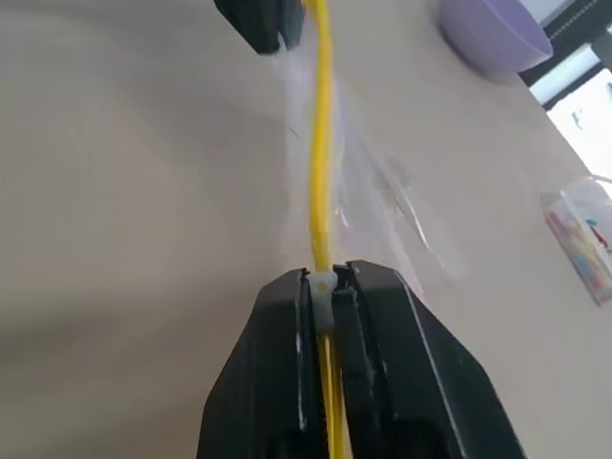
What depth would a depth sensor at the camera report for the surface at 542,213? Measure in millimetres. Just the number.
429

Depth of the surface at 285,33 from the viewer? Measure in millimetres. Just the number.
161

please estimate depth for the surface at 37,8
Measure in millimetres. Just the number.
179

Roughly how far is the surface at 540,186 from the surface at 542,213 in the actual scene? Measure in millimetres. Just the number.
41

Judging by depth only, is the surface at 318,330 nearer to the viewer than the surface at 540,186? Return a boolean.
true

Is the surface at 289,321 at less than 100 mm from the camera? Return a boolean.
true

Is the separation between the surface at 327,327 and the camera under 50 mm? Return a boolean.
false

